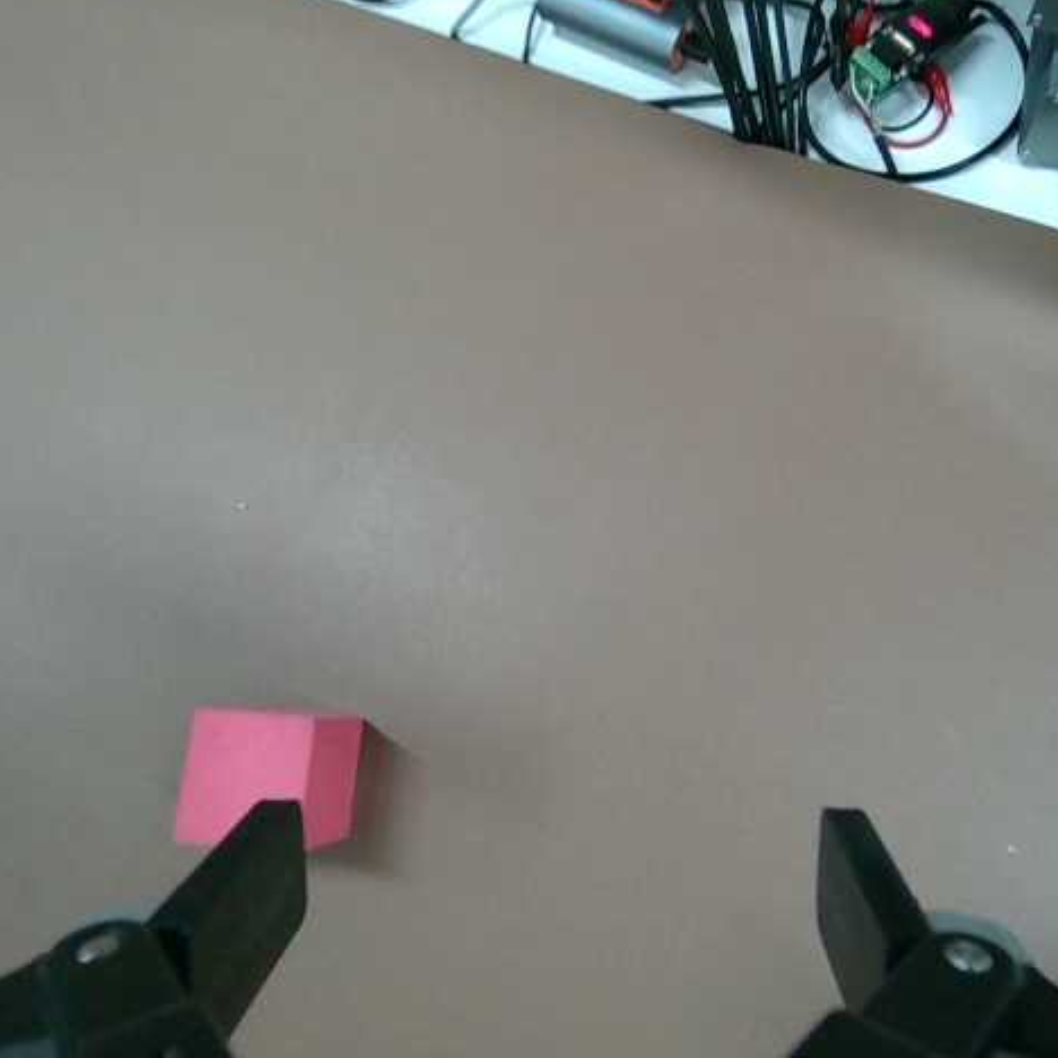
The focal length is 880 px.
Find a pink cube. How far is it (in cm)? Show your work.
Position in the image: (252, 758)
Opposite edges: (187, 774), (356, 785)
Apparent span = sqrt((356 - 187)^2 + (785 - 774)^2) = 169 px
Physical span ≈ 7.7 cm
Depth = focal length * physical span / apparent span = 880 * 7.7 / 169 = 40.1 cm
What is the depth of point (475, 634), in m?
0.456
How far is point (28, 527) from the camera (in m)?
0.495
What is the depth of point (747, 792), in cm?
42.5
